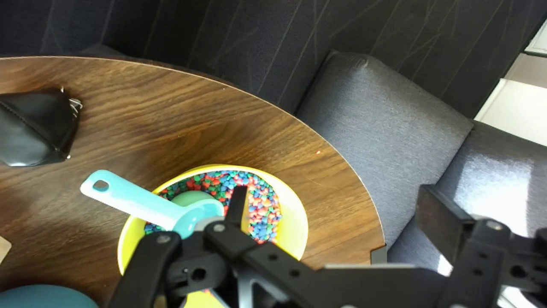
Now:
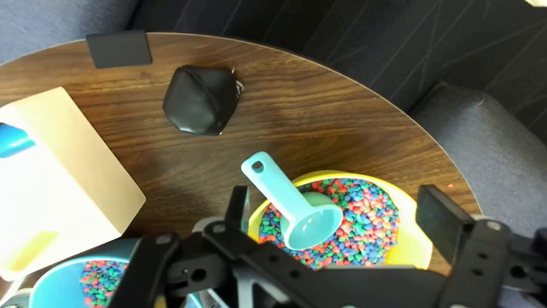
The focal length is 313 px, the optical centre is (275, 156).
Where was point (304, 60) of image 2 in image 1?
[140, 65]
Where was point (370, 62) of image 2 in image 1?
[264, 43]
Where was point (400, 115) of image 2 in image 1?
[253, 100]
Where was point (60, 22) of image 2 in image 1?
out of view
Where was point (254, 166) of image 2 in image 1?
[96, 186]
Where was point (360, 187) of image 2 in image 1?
[229, 176]
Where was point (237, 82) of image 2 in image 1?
[71, 100]
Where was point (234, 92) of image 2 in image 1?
[69, 112]
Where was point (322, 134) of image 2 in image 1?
[184, 132]
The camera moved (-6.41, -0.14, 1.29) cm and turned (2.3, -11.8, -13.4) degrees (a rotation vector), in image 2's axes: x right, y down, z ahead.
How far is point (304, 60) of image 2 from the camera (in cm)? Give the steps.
In image 1: (140, 65)
Lens distortion: small
Corrected for the turn = (140, 65) rotated by (-2.3, 11.8, 13.4) degrees = (233, 64)
Disparity in x = 233 − 304 = -71 px
Pixels from centre = 233 − 275 = -42 px
Depth = (focal length × move right − pixels from centre × move ahead) ÷ disparity = (313 × (-6.41) − (-42) × 1.29) ÷ (-71) = (-2006.33 − (-54.18)) ÷ (-71) = -1952.15 ÷ (-71) = 27.5 cm
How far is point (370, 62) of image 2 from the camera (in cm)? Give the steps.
In image 1: (264, 43)
Lens distortion: small
Corrected for the turn = (264, 43) rotated by (-2.3, 11.8, 13.4) degrees = (354, 63)
Disparity in x = 354 − 370 = -16 px
Pixels from centre = 354 − 275 = 79 px
Depth = (focal length × move right − pixels from centre × move ahead) ÷ disparity = (313 × (-6.41) − 79 × 1.29) ÷ (-16) = (-2006.33 − 101.91) ÷ (-16) = -2108.24 ÷ (-16) = 131.8 cm
